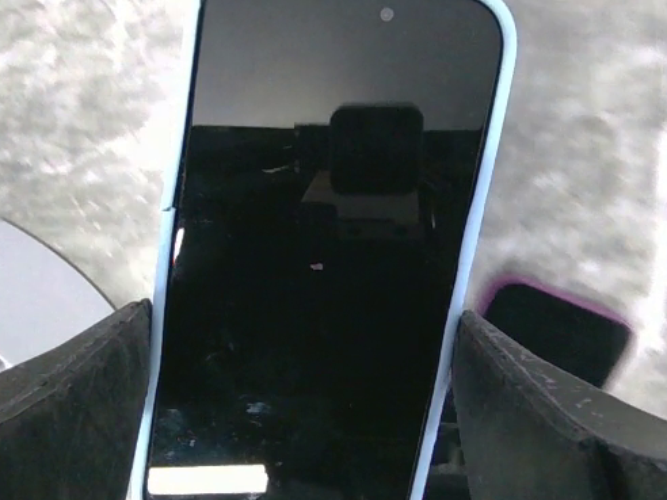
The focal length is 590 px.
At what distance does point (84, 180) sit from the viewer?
0.26 metres

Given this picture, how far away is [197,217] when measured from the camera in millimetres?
133

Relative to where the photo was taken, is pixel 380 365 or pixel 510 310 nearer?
pixel 380 365

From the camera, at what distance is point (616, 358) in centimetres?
26.3

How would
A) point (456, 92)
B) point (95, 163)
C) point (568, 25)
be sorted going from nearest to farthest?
point (456, 92) → point (568, 25) → point (95, 163)

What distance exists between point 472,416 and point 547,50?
17.4 centimetres

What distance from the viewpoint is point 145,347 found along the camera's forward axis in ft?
0.44

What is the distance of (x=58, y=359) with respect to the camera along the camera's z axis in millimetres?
104

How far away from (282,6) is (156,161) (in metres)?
0.15

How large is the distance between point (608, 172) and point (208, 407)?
0.649 ft

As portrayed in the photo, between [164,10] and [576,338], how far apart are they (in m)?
0.23

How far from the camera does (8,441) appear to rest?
0.08m

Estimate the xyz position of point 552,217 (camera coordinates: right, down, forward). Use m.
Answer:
(0.096, -0.014, 0.257)

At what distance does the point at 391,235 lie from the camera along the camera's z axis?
0.13 metres

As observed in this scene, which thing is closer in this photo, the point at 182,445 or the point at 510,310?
the point at 182,445

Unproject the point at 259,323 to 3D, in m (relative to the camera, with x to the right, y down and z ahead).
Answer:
(-0.017, 0.017, 0.138)

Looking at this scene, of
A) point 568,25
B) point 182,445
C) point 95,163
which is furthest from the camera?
point 95,163

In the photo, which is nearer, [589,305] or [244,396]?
[244,396]

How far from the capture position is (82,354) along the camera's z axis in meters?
0.11

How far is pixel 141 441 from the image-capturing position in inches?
5.60

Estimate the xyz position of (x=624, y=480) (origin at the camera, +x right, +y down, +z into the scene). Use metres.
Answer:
(0.031, 0.024, 0.061)

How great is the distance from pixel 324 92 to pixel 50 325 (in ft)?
0.58

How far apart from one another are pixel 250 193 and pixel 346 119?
0.088 feet
